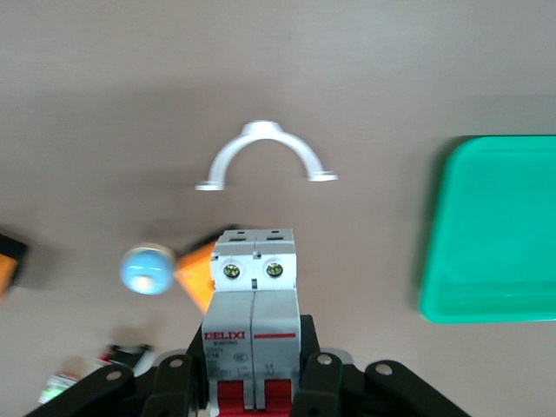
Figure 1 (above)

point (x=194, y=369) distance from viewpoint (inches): 5
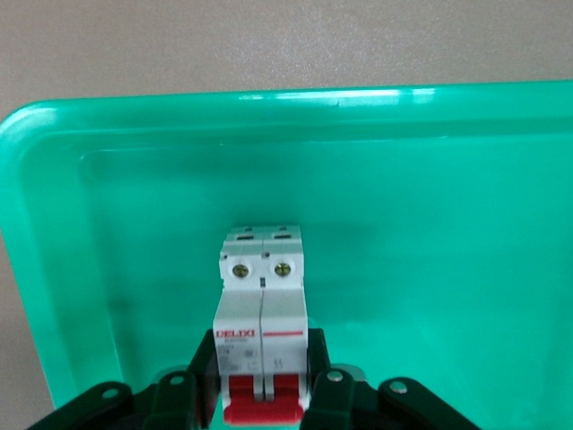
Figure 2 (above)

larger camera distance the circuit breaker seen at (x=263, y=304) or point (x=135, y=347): point (x=135, y=347)
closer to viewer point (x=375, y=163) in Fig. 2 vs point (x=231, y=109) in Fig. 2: point (x=231, y=109) in Fig. 2
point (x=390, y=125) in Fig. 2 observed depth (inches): 6
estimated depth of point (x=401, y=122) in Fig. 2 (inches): 6
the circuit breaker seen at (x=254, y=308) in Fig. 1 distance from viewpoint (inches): 5
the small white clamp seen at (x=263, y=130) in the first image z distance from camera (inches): 14
